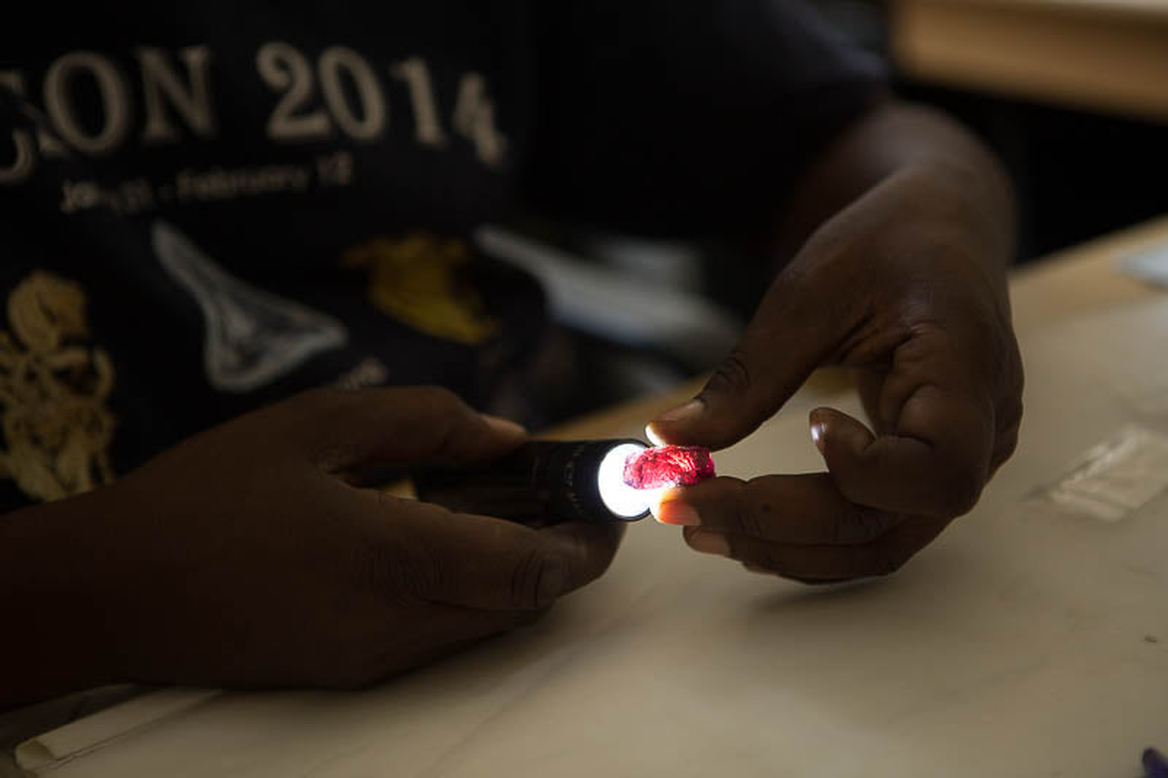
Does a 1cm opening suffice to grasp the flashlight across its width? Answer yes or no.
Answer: No.
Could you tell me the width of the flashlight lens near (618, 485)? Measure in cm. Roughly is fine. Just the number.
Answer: 2
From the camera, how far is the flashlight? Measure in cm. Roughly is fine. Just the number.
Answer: 48
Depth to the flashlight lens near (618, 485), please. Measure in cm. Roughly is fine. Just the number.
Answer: 48
